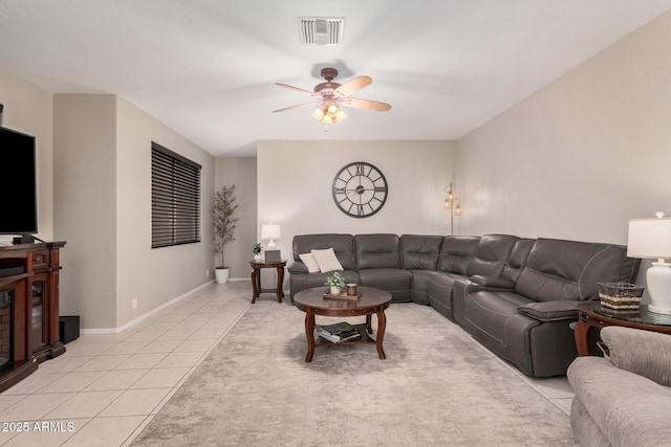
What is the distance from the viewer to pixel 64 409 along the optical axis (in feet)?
6.76

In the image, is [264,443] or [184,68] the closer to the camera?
[264,443]

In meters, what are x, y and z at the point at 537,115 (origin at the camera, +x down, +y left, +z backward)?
(-1.19, -2.22, -3.56)

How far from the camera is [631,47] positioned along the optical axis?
2.45 metres

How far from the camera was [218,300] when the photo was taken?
4.96 meters

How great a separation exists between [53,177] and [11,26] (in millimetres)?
1622

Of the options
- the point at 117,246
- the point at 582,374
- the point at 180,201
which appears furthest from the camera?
the point at 180,201

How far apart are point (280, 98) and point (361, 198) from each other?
2492mm

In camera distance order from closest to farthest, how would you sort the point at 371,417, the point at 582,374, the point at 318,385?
the point at 582,374 < the point at 371,417 < the point at 318,385

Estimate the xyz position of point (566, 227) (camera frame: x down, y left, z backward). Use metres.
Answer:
(0.04, -2.28, -3.18)

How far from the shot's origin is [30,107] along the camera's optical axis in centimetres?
322

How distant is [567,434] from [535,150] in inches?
113

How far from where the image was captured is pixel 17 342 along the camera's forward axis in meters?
2.48

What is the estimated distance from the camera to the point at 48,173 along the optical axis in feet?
11.2

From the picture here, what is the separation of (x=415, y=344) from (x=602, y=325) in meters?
1.55

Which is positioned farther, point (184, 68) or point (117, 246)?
point (117, 246)

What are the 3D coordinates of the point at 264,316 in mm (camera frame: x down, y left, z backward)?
(1186, 899, -4109)

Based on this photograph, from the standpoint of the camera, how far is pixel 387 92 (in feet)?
11.7

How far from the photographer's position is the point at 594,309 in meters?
2.06

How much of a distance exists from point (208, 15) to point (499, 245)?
3710mm

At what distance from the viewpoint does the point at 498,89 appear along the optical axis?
3.49 m

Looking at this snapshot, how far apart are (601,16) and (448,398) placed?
2.83m
